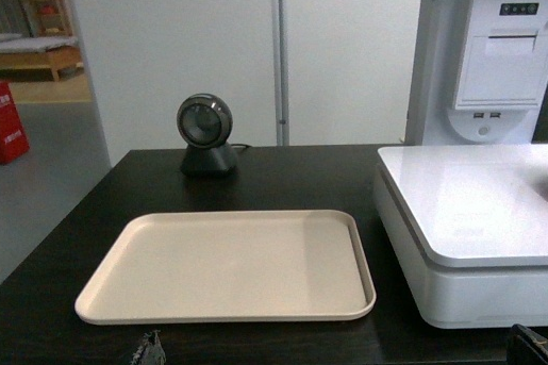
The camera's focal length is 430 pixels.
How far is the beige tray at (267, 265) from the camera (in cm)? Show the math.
Real span ≈ 30.2 cm
Edges: (97, 269), (366, 264)
Span in pixels = √((366 - 97)² + (269 - 264)²) = 269 px
Distance = focal length × real span / span in pixels = 430 × 30.2 / 269 = 48.3 cm
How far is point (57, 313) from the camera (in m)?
0.438
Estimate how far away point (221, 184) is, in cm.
70.1
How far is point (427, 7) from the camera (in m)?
0.604
